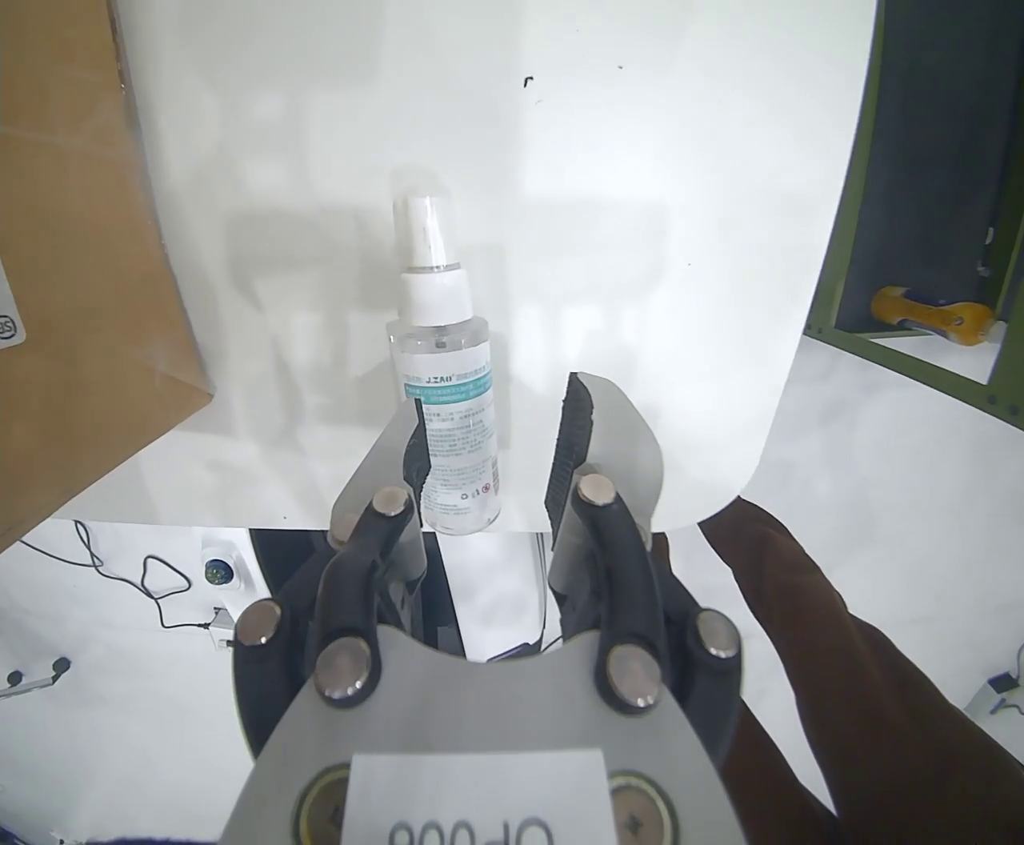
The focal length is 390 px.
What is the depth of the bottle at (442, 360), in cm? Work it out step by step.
Actual span ≈ 3.7 cm
Edges: (395, 368), (489, 353)
Span in pixels = √((489 − 395)² + (368 − 353)²) = 95 px
Depth = focal length × actual span ÷ span in pixels = 390 × 3.7 ÷ 95 = 15.2 cm
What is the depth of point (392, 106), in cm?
13.8
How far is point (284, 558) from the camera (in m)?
0.60
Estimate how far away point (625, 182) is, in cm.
14.7
